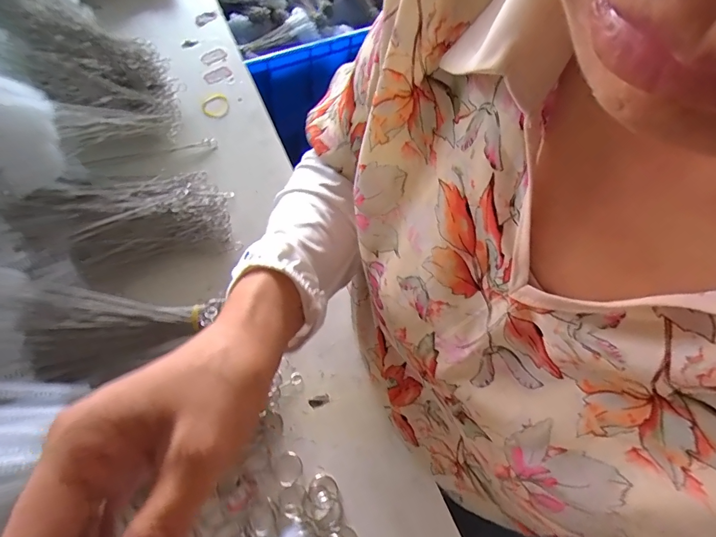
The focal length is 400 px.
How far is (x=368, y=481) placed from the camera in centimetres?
33.1

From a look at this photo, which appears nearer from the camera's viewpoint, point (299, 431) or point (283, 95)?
point (299, 431)

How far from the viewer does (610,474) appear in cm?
17.9

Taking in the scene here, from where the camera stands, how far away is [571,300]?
16.9 cm

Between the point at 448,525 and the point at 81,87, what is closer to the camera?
the point at 448,525

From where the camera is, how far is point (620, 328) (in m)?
0.163

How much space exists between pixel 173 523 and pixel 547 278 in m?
0.171

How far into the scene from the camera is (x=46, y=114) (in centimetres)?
35.4

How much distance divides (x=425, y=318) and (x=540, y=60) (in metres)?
0.139

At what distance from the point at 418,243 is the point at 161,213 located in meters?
0.283

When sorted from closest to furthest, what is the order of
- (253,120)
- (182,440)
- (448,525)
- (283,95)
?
(182,440) → (448,525) → (253,120) → (283,95)

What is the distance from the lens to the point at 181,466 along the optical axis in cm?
14.1

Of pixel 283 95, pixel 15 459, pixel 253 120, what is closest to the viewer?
pixel 15 459

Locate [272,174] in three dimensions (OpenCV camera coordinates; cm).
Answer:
(-10.5, -11.6, 48.9)

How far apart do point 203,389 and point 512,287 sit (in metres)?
0.144

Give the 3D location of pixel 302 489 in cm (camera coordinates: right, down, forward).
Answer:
(-4.6, 18.1, 32.6)

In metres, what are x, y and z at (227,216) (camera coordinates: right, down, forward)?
(-0.140, -0.056, 0.426)

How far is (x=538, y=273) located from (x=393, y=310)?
97 millimetres

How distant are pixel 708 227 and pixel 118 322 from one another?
38.9 cm

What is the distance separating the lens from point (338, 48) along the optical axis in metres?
0.996

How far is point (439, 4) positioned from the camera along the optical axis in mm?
189

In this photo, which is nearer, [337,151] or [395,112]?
[395,112]

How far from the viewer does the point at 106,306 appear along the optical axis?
339 mm
